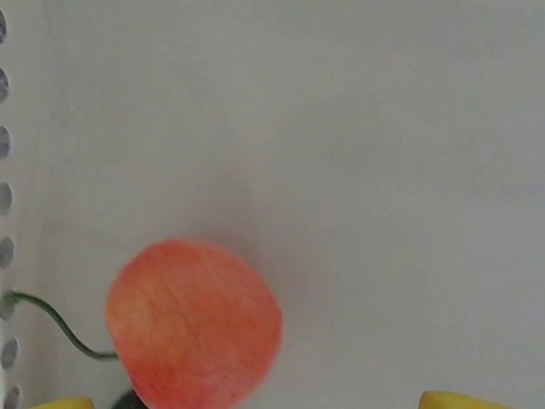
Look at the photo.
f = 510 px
Q1. Can the hand, opened 0.7 inches, get around the red-orange round fruit? (yes/no)
A1. no

Q2. Give me the range from the camera to the white basket. Tell me briefly.
A2. The distance between the lens and the white basket is 5.4 inches.

